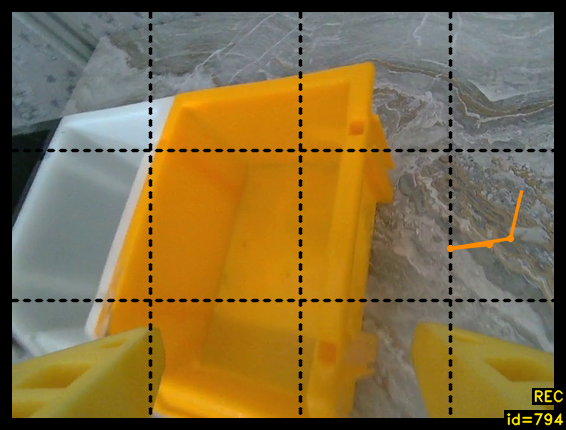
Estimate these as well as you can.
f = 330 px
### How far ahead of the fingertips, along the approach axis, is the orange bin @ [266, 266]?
11.5 centimetres

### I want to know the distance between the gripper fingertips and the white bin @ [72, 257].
23.9 centimetres

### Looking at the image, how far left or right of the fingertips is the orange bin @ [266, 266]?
left 1.2 centimetres

